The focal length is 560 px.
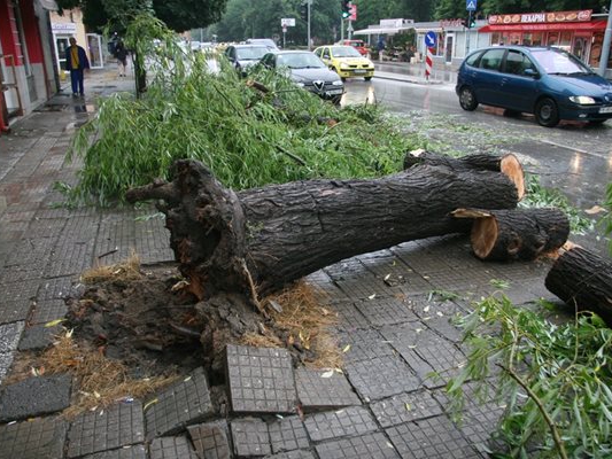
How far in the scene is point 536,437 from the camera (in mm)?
2791

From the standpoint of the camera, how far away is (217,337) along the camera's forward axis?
132 inches

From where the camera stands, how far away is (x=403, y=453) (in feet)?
9.24

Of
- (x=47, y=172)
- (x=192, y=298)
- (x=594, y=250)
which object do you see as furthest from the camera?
(x=47, y=172)

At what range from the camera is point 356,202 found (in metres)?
4.55

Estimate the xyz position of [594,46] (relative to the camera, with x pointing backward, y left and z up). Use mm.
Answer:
(-27425, -14172, 9005)

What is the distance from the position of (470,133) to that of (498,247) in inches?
293

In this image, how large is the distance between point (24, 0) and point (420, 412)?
61.0 ft

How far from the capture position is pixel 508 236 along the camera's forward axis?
16.3ft

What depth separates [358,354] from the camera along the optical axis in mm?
3651

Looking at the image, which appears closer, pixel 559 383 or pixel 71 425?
pixel 559 383

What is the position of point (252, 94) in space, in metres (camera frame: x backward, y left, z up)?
(-7.83, 0.75, 1.88)

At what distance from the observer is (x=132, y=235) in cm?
566

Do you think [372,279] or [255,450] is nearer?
[255,450]

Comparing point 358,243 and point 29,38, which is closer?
point 358,243

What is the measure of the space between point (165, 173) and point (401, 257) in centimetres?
283

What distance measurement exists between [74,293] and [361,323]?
7.36ft

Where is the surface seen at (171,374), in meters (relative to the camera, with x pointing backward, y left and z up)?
(-3.38, 0.80, -0.87)

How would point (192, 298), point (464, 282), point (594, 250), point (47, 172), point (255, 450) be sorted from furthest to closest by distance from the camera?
point (47, 172) → point (594, 250) → point (464, 282) → point (192, 298) → point (255, 450)

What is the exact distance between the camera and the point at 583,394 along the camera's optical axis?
2.23 m

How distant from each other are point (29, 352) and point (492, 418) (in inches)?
113

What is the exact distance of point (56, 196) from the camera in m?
7.15

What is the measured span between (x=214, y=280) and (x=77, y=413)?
110 centimetres
